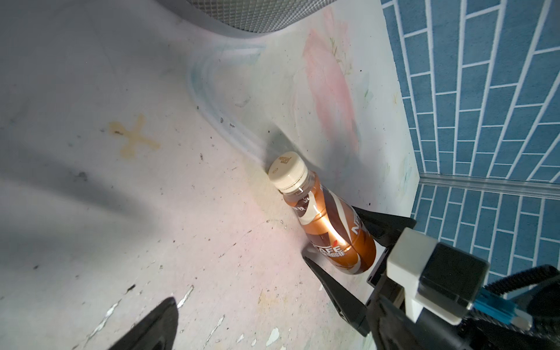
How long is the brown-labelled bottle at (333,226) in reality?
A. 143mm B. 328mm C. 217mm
A
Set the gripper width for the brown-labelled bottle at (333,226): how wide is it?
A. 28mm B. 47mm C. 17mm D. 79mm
B
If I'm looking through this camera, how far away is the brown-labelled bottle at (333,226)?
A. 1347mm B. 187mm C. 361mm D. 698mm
B
